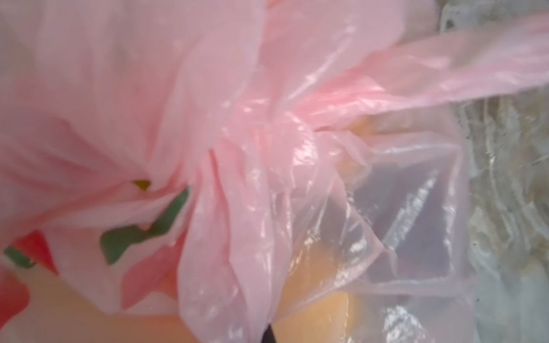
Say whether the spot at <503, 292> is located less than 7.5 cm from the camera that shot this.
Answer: no
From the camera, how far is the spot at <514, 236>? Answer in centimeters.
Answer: 18.8 cm
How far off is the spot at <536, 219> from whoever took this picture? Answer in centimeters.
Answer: 19.0 cm
